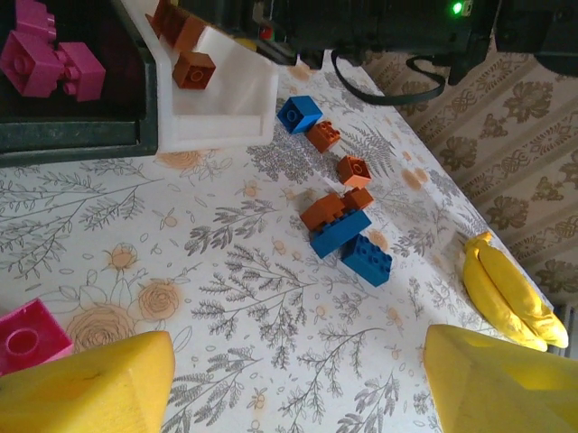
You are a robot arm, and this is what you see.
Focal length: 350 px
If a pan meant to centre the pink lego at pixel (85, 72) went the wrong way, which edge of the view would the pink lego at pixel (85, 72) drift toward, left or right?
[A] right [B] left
[B]
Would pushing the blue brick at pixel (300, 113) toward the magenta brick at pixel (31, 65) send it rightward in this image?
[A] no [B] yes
[A]
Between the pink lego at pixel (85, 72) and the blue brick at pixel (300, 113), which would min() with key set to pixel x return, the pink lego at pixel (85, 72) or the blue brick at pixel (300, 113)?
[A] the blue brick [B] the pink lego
[B]
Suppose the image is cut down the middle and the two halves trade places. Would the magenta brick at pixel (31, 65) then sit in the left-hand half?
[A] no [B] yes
[A]
